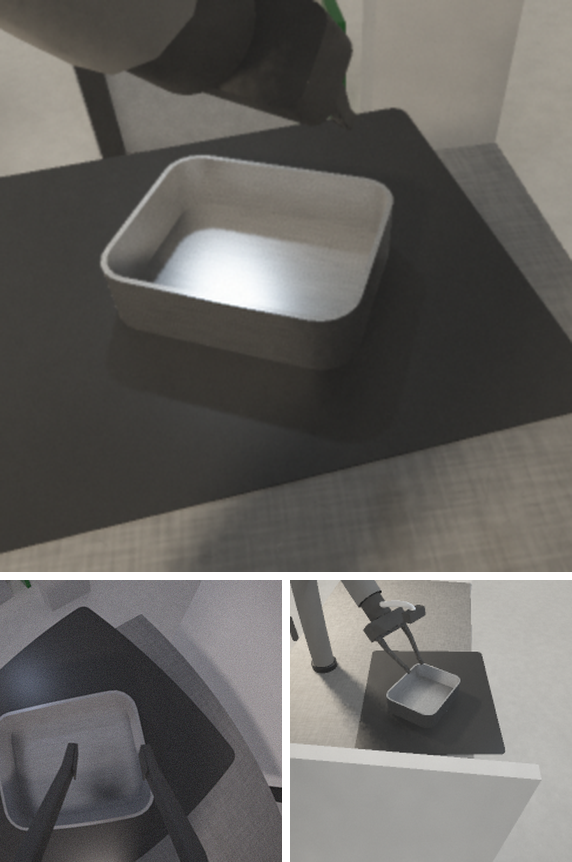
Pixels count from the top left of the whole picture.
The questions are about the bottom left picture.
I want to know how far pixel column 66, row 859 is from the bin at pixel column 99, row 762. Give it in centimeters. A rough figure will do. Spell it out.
nineteen centimetres

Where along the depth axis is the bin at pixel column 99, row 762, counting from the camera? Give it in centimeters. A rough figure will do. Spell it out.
thirty centimetres

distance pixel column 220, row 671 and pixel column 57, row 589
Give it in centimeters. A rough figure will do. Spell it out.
one hundred twenty-nine centimetres

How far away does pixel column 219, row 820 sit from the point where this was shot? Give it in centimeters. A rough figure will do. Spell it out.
thirty-two centimetres

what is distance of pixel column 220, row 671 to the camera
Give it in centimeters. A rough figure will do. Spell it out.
sixty-two centimetres

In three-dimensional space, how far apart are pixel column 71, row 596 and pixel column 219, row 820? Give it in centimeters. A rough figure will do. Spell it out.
one hundred sixty-nine centimetres

